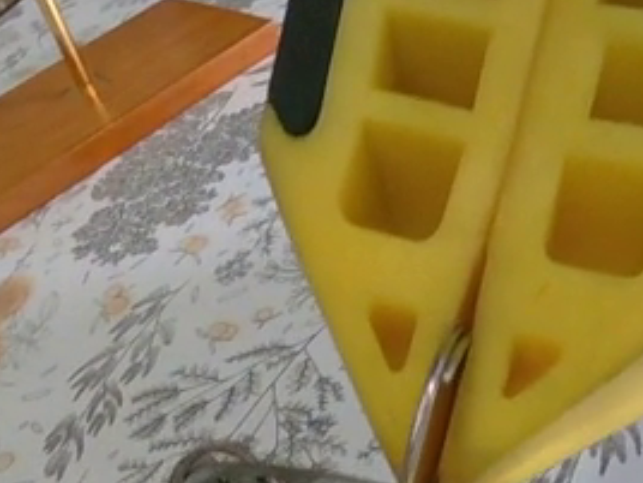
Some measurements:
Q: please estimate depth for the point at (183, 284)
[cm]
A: Its depth is about 42 cm.
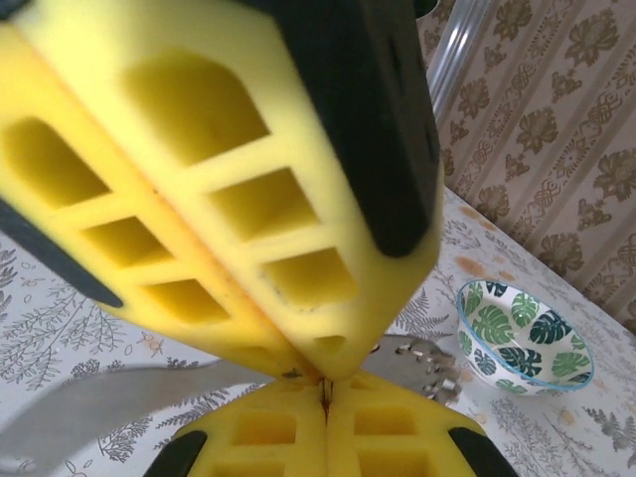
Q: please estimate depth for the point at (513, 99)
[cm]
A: Its depth is about 64 cm.
